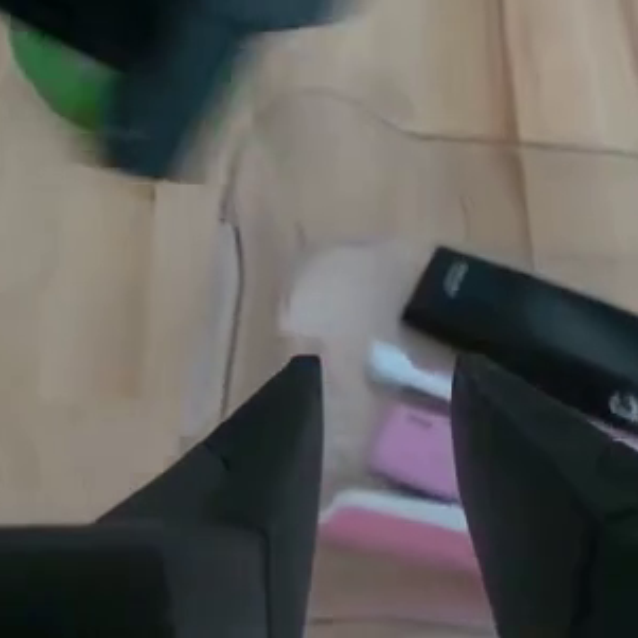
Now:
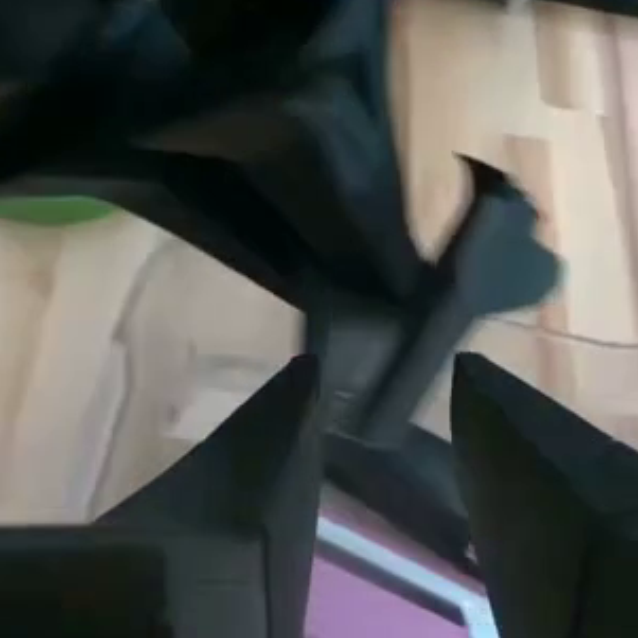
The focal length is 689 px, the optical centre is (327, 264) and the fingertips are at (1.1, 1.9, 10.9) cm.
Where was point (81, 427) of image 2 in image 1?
[202, 317]
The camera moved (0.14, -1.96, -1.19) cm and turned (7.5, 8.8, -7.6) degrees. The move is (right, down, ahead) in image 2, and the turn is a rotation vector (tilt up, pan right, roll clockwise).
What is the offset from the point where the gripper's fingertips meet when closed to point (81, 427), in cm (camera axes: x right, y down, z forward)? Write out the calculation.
Same point in image 1: (202, 317)
Lens distortion: small
Without the rotation = (202, 317) rotated by (-7.5, -8.8, 7.6) degrees = (73, 388)
Parallax in y = 388 − 427 = -39 px
Pixels from centre = 388 − 264 = 124 px
Depth = (focal length × move down − pixels from centre × move ahead) / parallax = (689 × (-1.96) − 124 × (-1.19)) / (-39) = (-1350.44 − (-147.56)) / (-39) = -1202.88 / (-39) = 30.8 cm
Right of the camera = (x − centre x) × depth / focal length = (81 − 327) × 30.8 / 689 = -11.0 cm
Down from the camera = (y − centre y) × depth / focal length = (427 − 264) × 30.8 / 689 = 7.3 cm
Offset = (right, down, depth) − fingertips = (-11.0, 7.3, 30.8) − (1.1, 1.9, 10.9) = (-12.1, 5.4, 19.9) cm
Is that point where the fingertips would close? no
